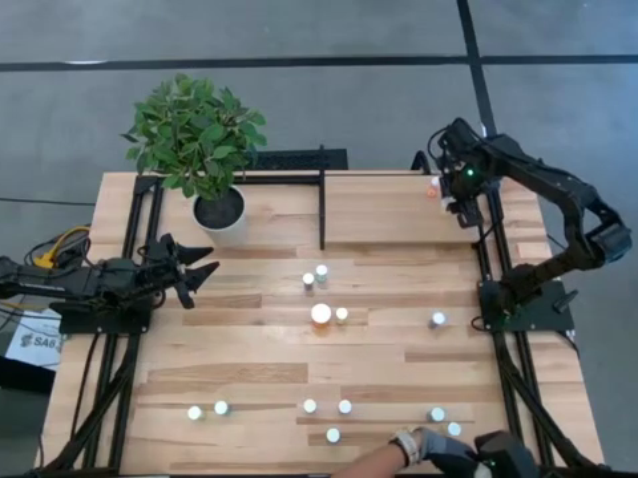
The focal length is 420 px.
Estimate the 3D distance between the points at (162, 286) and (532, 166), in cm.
74.1
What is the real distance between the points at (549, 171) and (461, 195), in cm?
23.8
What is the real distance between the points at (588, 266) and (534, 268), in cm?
14.7
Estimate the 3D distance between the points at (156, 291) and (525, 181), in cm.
74.3
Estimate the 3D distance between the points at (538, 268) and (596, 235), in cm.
16.8
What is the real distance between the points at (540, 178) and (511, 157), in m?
0.074
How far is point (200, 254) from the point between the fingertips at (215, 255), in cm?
3.8
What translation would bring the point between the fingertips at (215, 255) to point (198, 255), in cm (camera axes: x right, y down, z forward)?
-4.0, 0.0, 1.1
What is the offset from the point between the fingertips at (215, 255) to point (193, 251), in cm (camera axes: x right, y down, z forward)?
-4.8, -0.9, -0.3
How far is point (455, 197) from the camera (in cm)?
95.4
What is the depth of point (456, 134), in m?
0.883
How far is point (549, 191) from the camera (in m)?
0.715
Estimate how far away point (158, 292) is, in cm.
88.6
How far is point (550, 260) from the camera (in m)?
0.786
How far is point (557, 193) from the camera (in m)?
0.700
